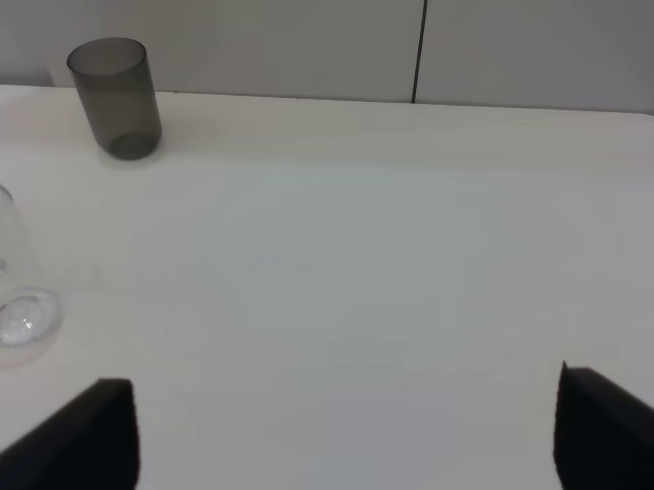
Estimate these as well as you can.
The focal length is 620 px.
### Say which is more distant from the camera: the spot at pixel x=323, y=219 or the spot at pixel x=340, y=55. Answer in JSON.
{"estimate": "spot at pixel x=340, y=55"}

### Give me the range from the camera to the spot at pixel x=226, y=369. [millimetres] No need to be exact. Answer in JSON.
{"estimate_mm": 433}

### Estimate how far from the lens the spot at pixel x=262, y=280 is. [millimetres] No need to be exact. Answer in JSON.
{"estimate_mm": 490}

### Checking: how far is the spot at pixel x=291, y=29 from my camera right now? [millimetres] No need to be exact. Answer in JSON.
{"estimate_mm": 632}

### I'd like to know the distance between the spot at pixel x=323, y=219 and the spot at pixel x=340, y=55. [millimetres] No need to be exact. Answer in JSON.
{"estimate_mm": 208}

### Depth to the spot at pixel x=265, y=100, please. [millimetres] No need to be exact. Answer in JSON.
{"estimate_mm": 682}

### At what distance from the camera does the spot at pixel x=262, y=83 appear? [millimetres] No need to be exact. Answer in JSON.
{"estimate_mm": 679}

